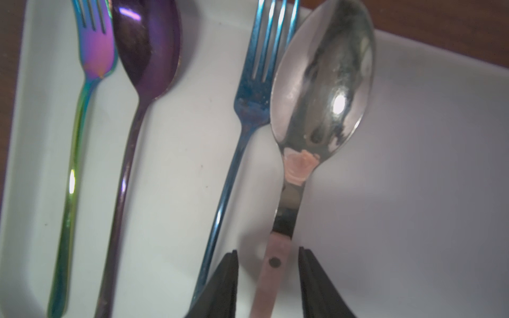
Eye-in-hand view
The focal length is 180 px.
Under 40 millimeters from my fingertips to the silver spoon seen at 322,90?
No
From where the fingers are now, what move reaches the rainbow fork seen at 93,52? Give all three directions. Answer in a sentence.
For the jaws to reach the rainbow fork seen at 93,52, they need to travel 95 millimeters to the left, 94 millimeters up and 50 millimeters forward.
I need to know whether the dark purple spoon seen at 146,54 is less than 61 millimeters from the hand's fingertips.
No
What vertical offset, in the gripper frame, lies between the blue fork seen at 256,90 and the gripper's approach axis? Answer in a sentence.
In the eye-in-hand camera, the up/down gap between the gripper's aim and the blue fork seen at 256,90 is 77 millimeters up.
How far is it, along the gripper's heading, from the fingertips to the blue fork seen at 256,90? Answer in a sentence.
Only counting the approach direction, the blue fork seen at 256,90 is forward of the fingertip plane by 33 millimeters.
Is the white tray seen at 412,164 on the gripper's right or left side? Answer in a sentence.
The white tray seen at 412,164 lies to the gripper's right.
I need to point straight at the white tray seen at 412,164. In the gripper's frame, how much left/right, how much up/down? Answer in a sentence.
The in-plane displacement from the gripper axis to the white tray seen at 412,164 amounts to 75 millimeters to the right and 46 millimeters up.
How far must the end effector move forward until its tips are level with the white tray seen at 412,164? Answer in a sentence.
In the gripper's forward direction, the gap from the tips to the white tray seen at 412,164 measures 16 millimeters.
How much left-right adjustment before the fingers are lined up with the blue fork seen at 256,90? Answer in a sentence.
The lateral offset of the blue fork seen at 256,90 from the gripper fingertips is 3 millimeters to the left.
